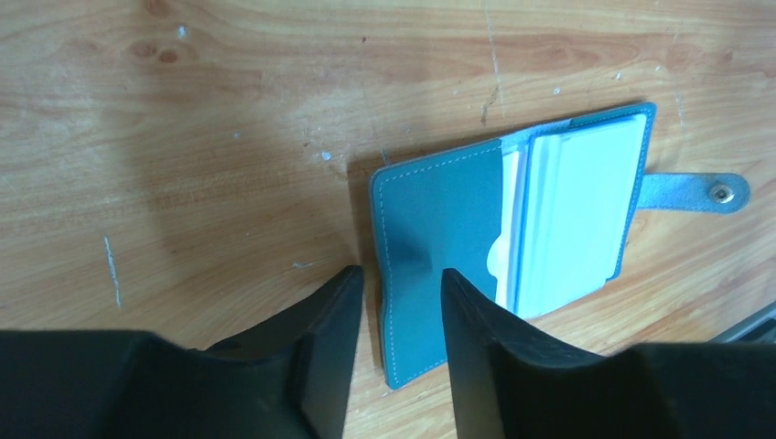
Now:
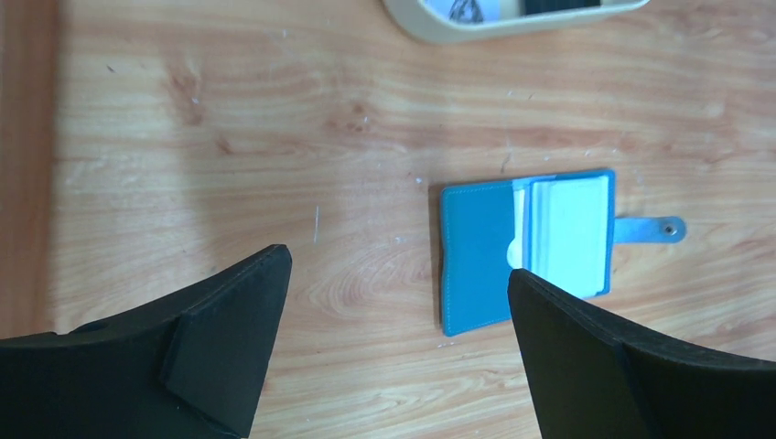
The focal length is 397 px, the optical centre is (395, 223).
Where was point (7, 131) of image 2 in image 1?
out of view
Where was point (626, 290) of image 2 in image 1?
[637, 264]
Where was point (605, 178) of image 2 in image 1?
[642, 118]
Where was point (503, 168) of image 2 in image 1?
[486, 115]
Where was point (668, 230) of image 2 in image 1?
[721, 195]
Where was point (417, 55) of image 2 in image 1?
out of view
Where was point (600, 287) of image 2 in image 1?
[611, 273]
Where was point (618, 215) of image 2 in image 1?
[646, 169]
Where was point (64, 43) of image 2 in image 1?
out of view
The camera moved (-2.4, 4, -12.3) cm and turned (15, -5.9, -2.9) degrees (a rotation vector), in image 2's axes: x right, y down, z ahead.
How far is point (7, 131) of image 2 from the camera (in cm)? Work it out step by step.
Match in image 1: out of view, so can't triangulate
Depth by eye ≈ 15.5 cm
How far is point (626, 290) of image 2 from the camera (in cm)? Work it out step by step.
Match in image 1: (637, 264)
Lens distortion: small
With the camera's turn undone = (637, 264) rotated by (-15, 5.9, 2.9) degrees = (712, 398)
Parallax in y = 398 − 290 = 108 px
Pixels from centre = 398 − 223 = 175 px
Depth = (focal length × move down − pixels from centre × move ahead) ÷ parallax = (397 × 4 − 175 × (-12.3)) ÷ 108 = (1588 − (-2152.5)) ÷ 108 = 3740.5 ÷ 108 = 34.6 cm
